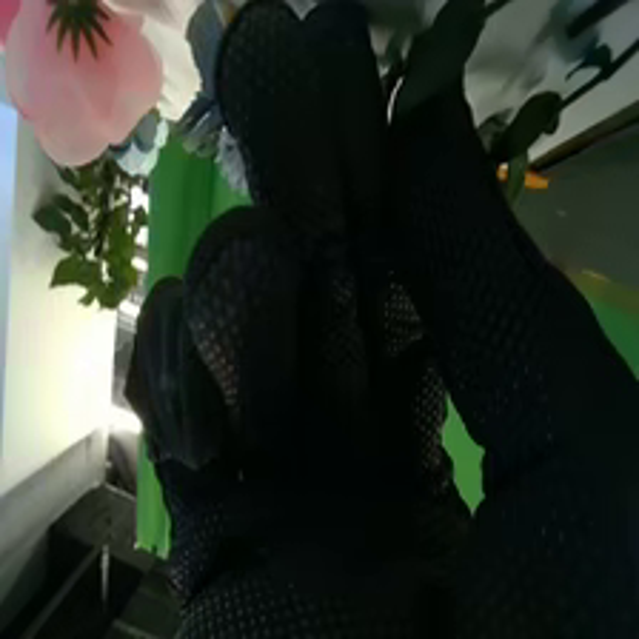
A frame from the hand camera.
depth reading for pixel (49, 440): 2.82 m
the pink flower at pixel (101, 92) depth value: 0.11 m
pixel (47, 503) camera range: 2.88 m
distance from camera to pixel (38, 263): 2.45 m
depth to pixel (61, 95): 0.10 m
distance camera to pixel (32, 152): 2.28 m
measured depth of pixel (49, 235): 2.50 m
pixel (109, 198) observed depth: 2.60 m
